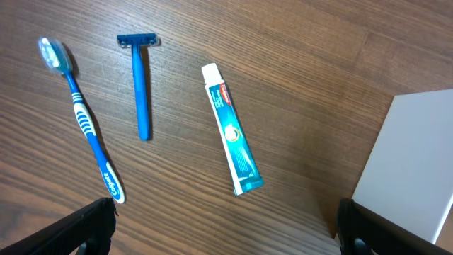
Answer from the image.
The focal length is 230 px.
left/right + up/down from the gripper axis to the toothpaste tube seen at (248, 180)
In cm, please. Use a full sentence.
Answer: The in-plane displacement from the gripper axis to the toothpaste tube seen at (248, 180) amounts to 2.4 centimetres right and 9.2 centimetres down.
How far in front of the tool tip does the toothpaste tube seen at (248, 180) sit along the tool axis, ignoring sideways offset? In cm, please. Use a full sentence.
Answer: In the pointing direction, the distance still to close between the jaws and the toothpaste tube is 13.3 centimetres.
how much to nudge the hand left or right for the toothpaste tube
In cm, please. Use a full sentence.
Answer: The TCP must translate sideways to align with the toothpaste tube, by 2.4 centimetres right.
